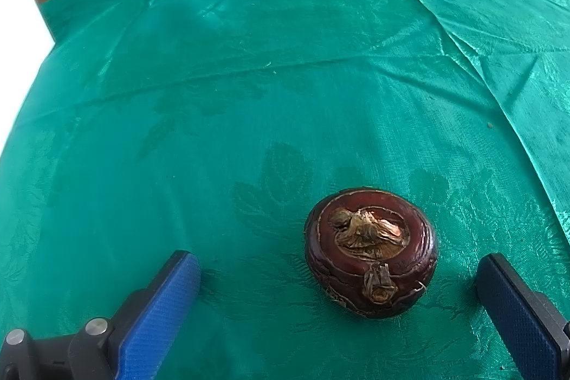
Would the dark brown fruit at [370, 244] make it through a 10cm-wide passage?

yep

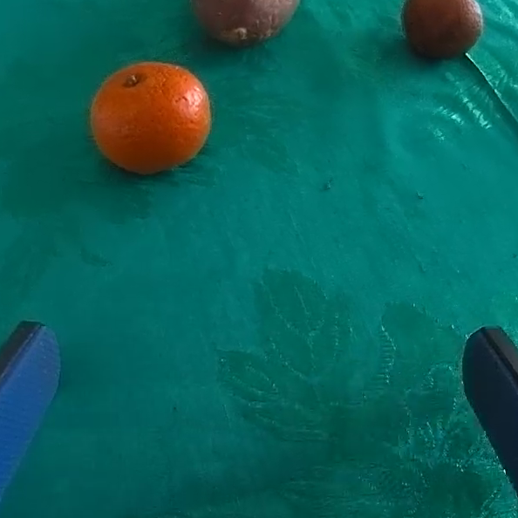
Would the orange at [150, 118] make it through a 1.6cm-wide passage?

nope

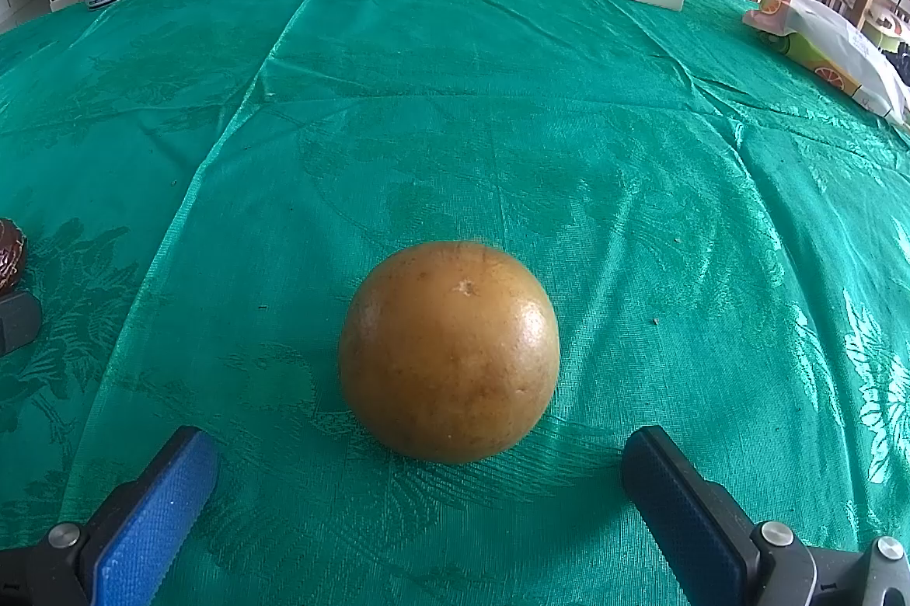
Would the round brownish-orange fruit at [447, 353] make it through a 3cm-wide passage?

nope

